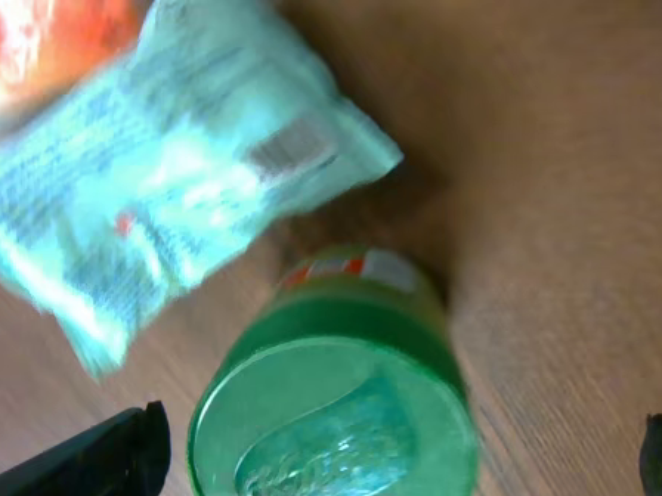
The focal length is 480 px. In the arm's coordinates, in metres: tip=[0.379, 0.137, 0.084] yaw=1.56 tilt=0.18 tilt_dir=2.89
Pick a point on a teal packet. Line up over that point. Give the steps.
Teal packet: pixel (147, 176)
Going straight down, the gripper lands at: (391, 418)
Error right in the image: about -0.069 m
Error up in the image: about 0.047 m
Image right, in the arm's axes = (cos(yaw), sin(yaw)) = (cos(1.56), sin(1.56)) = (0.011, 1.000)
Image up, in the arm's axes = (-sin(yaw), cos(yaw)) = (-1.000, 0.011)
Move = error right * image right + error up * image up = -0.069 * (0.011, 1.000) + 0.047 * (-1.000, 0.011) = (-0.048, -0.068) m
Target = tip + move = (0.379, 0.137) + (-0.048, -0.068) = (0.331, 0.069) m
Length of the move = sqrt((-0.048)^2 + (-0.068)^2) = 0.083 m
Already lined up (within 0.02 m)? 0.083 >= 0.02, so no
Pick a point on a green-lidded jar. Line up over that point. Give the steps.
Green-lidded jar: pixel (331, 421)
Going straight down, the gripper lands at: (391, 418)
Error right in the image: about -0.012 m
Error up in the image: about -0.001 m
Image right, in the arm's axes = (cos(yaw), sin(yaw)) = (cos(1.56), sin(1.56)) = (0.011, 1.000)
Image up, in the arm's axes = (-sin(yaw), cos(yaw)) = (-1.000, 0.011)
Move = error right * image right + error up * image up = -0.012 * (0.011, 1.000) + (-0.001) * (-1.000, 0.011) = (0.001, -0.012) m
Target = tip + move = (0.379, 0.137) + (0.001, -0.012) = (0.380, 0.125) m
Length of the move = sqrt(0.001^2 + (-0.012)^2) = 0.012 m
Already lined up (within 0.02 m)? 0.012 < 0.02, so yes
